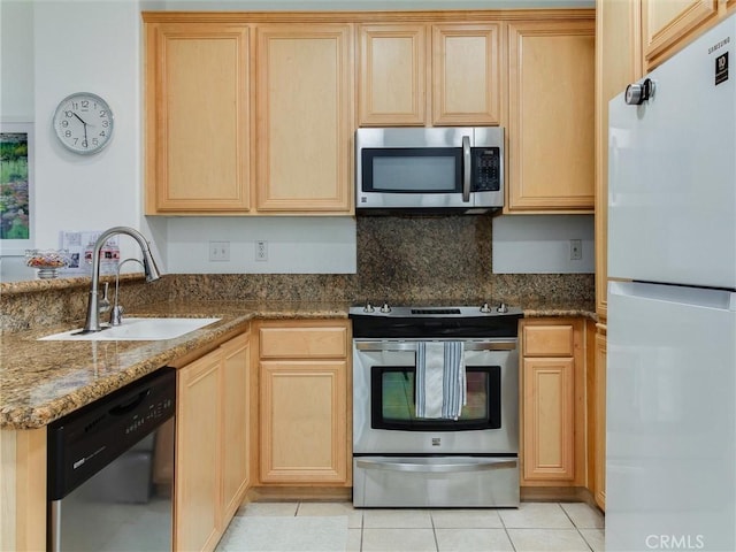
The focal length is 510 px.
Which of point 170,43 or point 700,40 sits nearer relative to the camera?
point 700,40

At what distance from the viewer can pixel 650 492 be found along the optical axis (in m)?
1.31

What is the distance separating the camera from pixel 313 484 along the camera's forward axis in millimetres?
2375

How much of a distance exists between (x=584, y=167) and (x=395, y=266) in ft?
3.69

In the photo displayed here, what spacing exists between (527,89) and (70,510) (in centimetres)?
255

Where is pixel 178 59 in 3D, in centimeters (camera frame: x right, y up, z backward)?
(-98, 113, -263)

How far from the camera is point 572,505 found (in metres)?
2.37

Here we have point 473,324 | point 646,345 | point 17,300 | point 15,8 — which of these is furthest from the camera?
point 15,8

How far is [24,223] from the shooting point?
2.90m

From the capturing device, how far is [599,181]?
2.16 m

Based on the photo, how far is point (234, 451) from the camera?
2.08 metres

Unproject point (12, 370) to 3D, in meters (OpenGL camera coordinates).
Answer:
(-0.78, -0.21, -1.11)

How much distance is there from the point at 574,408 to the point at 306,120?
1.93 m

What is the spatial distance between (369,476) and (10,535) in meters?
1.68

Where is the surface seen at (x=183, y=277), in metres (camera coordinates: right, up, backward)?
(-1.07, -0.01, -2.93)

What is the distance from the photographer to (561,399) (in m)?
2.36

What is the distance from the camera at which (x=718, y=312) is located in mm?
1046

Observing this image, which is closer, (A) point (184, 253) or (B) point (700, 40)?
(B) point (700, 40)

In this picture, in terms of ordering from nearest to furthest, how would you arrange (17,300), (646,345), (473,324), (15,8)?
(646,345) < (17,300) < (473,324) < (15,8)

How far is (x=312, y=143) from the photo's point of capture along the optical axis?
2.63 meters

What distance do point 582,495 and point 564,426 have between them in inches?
13.8

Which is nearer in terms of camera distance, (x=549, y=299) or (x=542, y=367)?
(x=542, y=367)

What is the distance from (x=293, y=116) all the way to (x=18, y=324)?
61.7 inches
